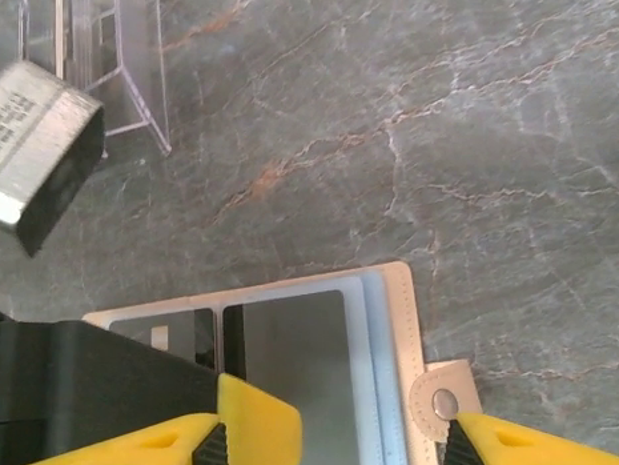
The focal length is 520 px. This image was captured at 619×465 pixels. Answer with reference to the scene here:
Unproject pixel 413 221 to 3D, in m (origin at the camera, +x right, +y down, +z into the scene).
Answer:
(0.043, -0.004, 0.215)

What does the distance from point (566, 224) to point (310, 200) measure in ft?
0.348

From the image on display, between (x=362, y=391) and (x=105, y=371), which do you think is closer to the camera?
(x=105, y=371)

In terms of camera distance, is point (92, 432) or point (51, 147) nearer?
point (92, 432)

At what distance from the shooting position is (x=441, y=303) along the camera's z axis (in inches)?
7.96

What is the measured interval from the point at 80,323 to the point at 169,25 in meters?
0.229

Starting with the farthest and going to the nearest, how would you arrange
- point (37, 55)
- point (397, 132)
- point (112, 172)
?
point (37, 55), point (112, 172), point (397, 132)

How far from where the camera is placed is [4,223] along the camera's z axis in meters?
0.128

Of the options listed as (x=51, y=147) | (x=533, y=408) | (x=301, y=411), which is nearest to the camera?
(x=51, y=147)

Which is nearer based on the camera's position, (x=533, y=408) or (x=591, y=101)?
(x=533, y=408)

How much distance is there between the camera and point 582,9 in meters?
0.214

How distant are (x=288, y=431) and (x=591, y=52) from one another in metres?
0.189

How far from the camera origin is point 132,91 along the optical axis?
225mm

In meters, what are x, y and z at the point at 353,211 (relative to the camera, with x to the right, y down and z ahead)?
(0.019, -0.009, 0.226)

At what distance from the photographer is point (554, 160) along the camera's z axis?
0.201m

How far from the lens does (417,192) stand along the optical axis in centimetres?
21.8

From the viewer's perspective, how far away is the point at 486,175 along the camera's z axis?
209 mm

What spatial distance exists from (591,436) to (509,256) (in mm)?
69

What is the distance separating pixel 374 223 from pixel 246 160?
0.072 metres

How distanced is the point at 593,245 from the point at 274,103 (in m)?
0.155

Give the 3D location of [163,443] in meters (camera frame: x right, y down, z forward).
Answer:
(-0.022, 0.032, 0.080)

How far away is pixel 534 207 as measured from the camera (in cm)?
19.9

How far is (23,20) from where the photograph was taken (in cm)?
33.6
